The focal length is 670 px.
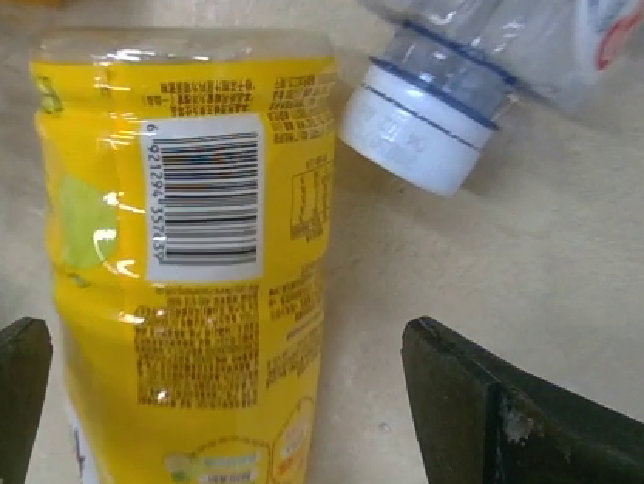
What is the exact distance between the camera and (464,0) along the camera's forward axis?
132 mm

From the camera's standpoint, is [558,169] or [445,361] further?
[558,169]

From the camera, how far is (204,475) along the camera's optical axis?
146mm

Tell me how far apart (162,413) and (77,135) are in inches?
2.39

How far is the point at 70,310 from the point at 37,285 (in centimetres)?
8.1

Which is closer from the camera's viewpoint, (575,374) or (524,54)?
(524,54)

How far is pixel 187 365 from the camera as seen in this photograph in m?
0.136

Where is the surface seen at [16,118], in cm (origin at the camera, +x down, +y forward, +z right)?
(-3.9, 19.8, -9.5)

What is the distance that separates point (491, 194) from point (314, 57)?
0.075 m

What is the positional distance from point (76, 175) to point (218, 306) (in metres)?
0.038

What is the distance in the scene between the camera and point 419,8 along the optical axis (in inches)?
5.38

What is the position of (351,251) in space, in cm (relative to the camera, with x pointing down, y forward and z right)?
(0.3, 19.4, 0.8)

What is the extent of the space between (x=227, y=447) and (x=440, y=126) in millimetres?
83

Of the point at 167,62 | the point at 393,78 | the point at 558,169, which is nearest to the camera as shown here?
the point at 167,62

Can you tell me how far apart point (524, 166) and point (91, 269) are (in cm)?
11.5

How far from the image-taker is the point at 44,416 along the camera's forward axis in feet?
0.717

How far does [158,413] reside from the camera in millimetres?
139

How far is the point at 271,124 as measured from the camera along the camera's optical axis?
127 millimetres

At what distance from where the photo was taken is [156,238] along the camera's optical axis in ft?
0.415

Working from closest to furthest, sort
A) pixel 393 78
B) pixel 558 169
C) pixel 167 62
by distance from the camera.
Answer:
1. pixel 167 62
2. pixel 393 78
3. pixel 558 169

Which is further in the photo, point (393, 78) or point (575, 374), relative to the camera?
point (575, 374)

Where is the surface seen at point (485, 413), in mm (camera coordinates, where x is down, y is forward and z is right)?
(27, 106, 25)

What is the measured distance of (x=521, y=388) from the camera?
0.343ft
